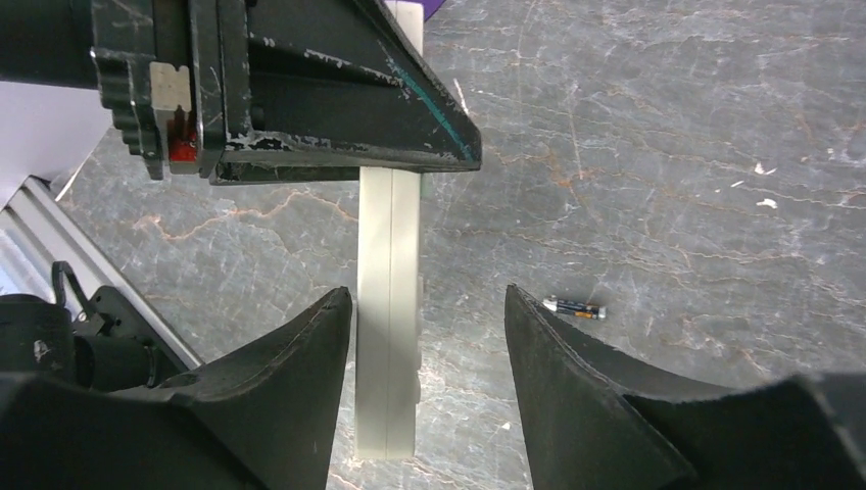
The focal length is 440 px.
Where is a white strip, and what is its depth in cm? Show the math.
Location: (389, 208)
Opposite edges: (358, 312), (417, 313)
Size in pixels = √((417 − 358)² + (313 − 312)²) = 59 px
True size ≈ 1.8 cm
Distance from the camera = focal length × true size / size in pixels = 440 × 1.8 / 59 = 13.4 cm
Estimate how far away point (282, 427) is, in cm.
8.1
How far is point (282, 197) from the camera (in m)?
0.410
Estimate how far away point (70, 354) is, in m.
0.312
